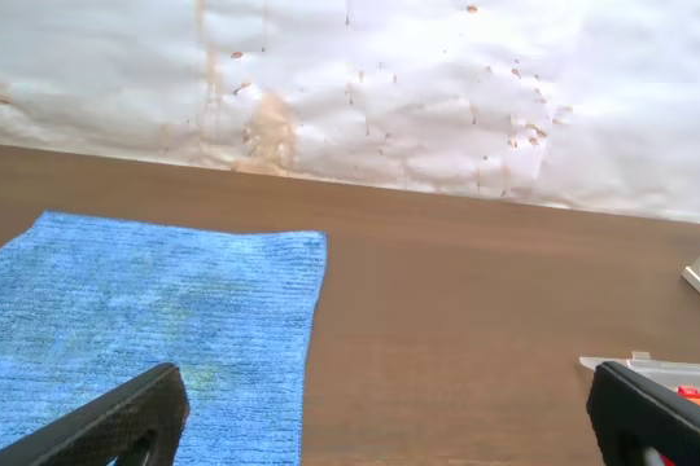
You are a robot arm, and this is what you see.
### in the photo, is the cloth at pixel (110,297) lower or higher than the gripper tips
In the photo, the cloth at pixel (110,297) appears higher than the gripper tips.

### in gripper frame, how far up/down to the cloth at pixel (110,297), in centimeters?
You'd move 13 centimeters down.

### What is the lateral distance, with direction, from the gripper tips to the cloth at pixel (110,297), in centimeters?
24 centimeters to the left or so.

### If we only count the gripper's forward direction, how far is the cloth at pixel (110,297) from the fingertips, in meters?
Something like 0.20 meters.

